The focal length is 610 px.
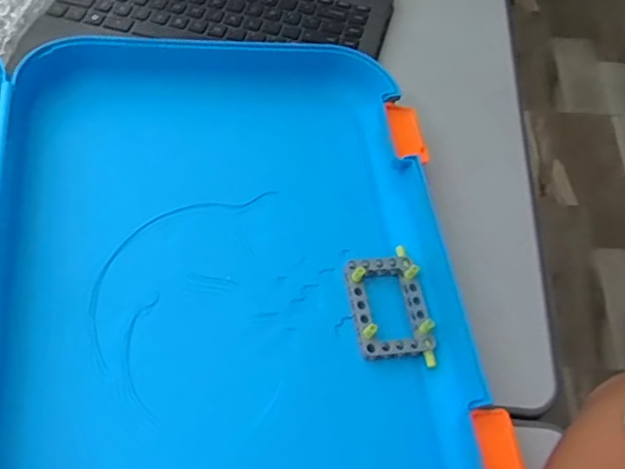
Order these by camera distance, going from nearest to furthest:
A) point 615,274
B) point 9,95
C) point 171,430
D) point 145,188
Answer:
point 171,430 → point 9,95 → point 145,188 → point 615,274

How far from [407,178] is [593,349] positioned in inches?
28.89

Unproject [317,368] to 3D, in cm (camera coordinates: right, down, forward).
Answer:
(0.3, 8.7, 39.4)

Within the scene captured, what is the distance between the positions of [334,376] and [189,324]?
0.325 feet

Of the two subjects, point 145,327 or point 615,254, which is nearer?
point 145,327

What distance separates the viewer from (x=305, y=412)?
382 millimetres

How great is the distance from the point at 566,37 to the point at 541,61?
12.8 centimetres

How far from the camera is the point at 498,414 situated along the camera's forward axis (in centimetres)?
37.0

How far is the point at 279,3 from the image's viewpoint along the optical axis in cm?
57.6

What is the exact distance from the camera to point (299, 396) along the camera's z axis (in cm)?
38.6

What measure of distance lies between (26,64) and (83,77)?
3.8cm

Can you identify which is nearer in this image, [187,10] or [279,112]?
[279,112]

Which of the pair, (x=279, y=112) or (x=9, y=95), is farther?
(x=279, y=112)

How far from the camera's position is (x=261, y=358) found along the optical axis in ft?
1.283

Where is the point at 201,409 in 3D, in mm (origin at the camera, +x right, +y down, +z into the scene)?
(-67, 106, 367)

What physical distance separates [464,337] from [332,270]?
0.333 feet

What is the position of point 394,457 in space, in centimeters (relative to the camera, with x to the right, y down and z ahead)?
(5.0, 13.6, 37.1)

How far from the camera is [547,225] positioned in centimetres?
118.0

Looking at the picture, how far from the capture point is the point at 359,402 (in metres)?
0.388

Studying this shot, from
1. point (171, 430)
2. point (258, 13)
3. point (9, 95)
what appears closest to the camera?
point (171, 430)

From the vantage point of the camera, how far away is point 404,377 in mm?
397

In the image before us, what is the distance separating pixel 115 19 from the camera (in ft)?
1.826

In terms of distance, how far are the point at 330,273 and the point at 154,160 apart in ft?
0.539
